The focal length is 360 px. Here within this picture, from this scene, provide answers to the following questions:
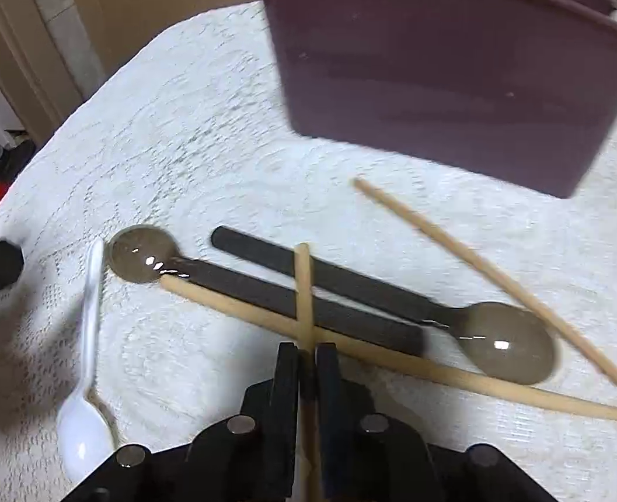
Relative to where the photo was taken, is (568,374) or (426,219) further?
(426,219)

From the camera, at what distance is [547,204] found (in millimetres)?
160

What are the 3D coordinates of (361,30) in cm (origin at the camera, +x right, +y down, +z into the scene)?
(2.3, -9.6, 13.4)

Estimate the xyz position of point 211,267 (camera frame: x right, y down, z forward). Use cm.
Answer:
(-4.4, 0.7, 16.1)

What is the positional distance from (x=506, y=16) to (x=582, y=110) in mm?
55

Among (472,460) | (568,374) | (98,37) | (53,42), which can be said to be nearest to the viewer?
(472,460)

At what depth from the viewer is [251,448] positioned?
7.3 cm

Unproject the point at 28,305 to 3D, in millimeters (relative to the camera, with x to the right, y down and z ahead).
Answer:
(-165, 31, 163)

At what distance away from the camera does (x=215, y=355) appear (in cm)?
13.9

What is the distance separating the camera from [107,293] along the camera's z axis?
0.161 m

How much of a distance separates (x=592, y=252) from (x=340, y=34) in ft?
0.532

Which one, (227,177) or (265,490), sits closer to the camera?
(265,490)

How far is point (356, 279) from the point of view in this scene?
14.8 cm

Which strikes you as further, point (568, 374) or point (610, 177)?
point (610, 177)

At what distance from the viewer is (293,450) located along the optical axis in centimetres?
7.3

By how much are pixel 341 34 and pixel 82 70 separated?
20.61 inches

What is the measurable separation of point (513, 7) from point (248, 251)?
6.08 inches

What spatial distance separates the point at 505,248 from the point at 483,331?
45mm

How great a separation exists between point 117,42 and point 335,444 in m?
0.589

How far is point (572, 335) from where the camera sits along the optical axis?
0.120 meters

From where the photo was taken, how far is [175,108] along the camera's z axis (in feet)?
0.793

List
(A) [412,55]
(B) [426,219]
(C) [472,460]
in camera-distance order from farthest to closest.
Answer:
(B) [426,219], (A) [412,55], (C) [472,460]

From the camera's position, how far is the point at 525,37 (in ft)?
0.343
